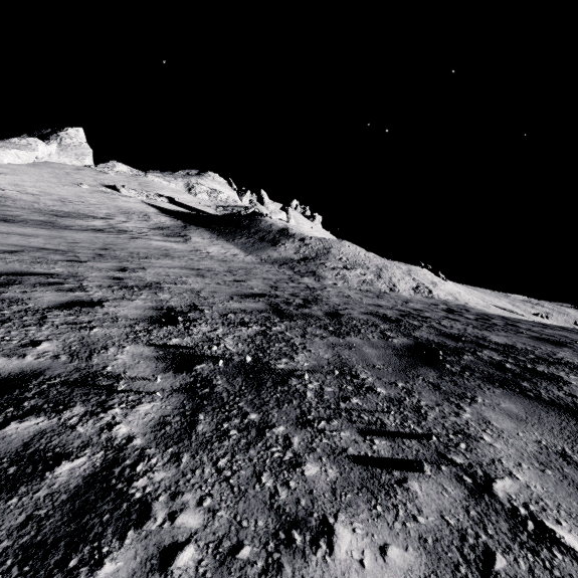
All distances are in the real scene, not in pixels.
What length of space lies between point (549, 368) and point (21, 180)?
34.3 meters

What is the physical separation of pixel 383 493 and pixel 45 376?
206 cm

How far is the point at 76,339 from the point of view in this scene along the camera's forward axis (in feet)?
8.76

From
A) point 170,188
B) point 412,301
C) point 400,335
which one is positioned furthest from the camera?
point 170,188

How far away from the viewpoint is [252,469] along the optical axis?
1.42m

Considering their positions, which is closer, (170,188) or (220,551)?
(220,551)

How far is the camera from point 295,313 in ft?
19.1

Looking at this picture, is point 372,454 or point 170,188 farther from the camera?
point 170,188

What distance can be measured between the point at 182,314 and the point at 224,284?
3.71m

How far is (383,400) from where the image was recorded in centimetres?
235

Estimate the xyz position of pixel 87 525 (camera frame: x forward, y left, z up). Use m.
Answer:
(1.05, 0.69, -0.81)

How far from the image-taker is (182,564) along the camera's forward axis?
95cm

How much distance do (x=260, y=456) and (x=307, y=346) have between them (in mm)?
2145

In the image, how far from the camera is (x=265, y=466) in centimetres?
146

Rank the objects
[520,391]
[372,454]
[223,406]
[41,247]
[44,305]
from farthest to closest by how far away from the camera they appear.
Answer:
[41,247] > [44,305] > [520,391] > [223,406] > [372,454]

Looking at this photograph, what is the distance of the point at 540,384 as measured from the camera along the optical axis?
3.11 meters

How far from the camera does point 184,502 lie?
1195 millimetres

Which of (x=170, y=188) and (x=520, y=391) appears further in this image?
(x=170, y=188)

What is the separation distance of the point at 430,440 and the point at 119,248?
12.0 metres

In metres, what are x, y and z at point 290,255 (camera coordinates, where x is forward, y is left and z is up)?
(20.49, -0.04, 2.06)

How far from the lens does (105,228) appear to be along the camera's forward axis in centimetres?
1847

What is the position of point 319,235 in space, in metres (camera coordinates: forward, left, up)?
(64.32, -5.89, 10.41)

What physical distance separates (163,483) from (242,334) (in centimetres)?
253
